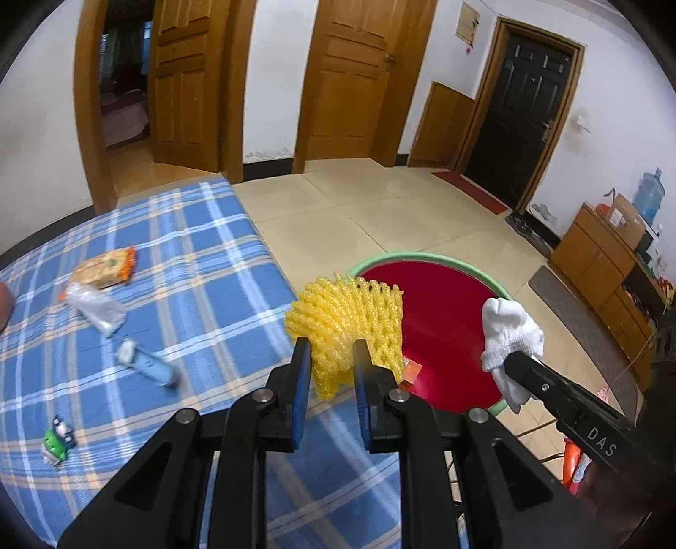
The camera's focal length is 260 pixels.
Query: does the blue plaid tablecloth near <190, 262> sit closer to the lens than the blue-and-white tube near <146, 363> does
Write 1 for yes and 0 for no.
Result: 0
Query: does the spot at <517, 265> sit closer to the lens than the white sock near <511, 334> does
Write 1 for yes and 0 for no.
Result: 0
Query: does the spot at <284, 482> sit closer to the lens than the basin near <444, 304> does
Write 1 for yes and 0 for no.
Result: 1
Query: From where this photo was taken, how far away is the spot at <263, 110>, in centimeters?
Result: 123.8 cm
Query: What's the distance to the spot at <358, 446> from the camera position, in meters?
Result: 0.151 m
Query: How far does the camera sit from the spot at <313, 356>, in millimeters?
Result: 114 mm
